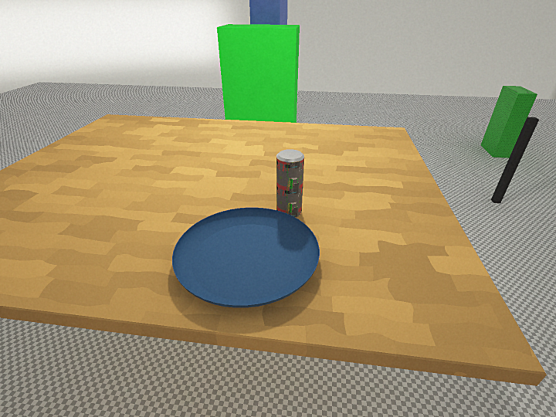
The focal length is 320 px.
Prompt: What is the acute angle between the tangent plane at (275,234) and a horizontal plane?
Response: 0 deg

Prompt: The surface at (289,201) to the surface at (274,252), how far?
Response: 11.4 centimetres

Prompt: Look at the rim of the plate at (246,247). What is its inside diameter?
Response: 24.3 centimetres

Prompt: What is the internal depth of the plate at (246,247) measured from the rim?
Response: 2.2 centimetres

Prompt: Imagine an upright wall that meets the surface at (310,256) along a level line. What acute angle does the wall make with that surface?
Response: 60 deg

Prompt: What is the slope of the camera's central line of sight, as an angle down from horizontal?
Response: 34 deg

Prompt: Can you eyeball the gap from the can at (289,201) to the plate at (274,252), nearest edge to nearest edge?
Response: 1.2 centimetres

